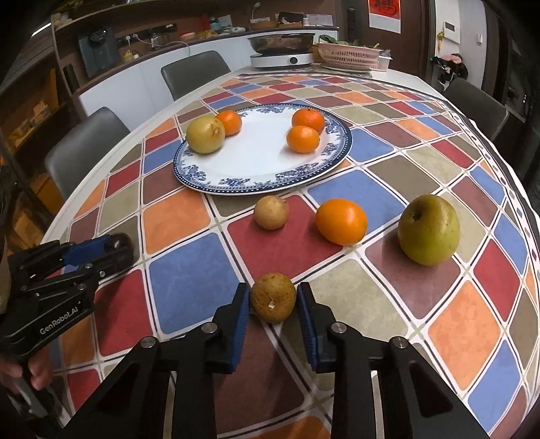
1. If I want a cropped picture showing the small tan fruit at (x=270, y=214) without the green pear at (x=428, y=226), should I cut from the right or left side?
right
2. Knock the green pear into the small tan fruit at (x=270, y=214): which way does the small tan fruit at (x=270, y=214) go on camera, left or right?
left
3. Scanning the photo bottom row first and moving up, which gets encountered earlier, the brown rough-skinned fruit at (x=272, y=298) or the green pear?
the brown rough-skinned fruit
